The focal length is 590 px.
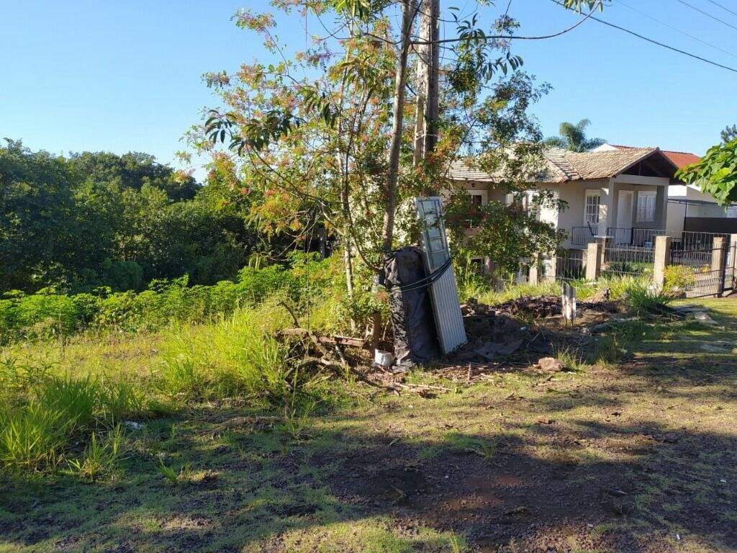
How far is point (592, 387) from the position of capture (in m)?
5.89

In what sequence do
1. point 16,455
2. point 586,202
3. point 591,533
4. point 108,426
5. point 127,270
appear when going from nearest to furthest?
1. point 591,533
2. point 16,455
3. point 108,426
4. point 127,270
5. point 586,202

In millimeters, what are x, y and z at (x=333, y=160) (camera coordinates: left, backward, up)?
(409, -6965, 1354)

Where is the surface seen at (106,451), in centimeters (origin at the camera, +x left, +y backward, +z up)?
(183, -415, -122)

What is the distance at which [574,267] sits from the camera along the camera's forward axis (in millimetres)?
16156

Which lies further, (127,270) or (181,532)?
(127,270)

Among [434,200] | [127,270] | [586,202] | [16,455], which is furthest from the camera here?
[586,202]

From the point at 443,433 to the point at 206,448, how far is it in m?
1.77

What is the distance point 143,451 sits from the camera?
13.8 feet

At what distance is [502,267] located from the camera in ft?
26.6

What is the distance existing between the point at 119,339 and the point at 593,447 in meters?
6.23

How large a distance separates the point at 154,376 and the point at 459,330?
3555 mm

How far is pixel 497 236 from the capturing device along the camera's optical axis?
25.2 ft

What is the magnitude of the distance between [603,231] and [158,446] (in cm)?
2300

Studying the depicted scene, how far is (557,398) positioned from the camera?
550 centimetres

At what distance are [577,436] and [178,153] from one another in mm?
5362

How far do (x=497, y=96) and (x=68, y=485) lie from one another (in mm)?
6430

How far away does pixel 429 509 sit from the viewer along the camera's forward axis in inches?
133

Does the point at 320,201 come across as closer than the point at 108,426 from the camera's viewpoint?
No

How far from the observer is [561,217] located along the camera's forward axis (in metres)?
23.9

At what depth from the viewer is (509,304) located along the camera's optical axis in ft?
31.6

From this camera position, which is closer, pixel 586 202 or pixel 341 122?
pixel 341 122

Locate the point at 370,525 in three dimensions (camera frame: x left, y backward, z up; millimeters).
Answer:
(-10, -3213, -1345)
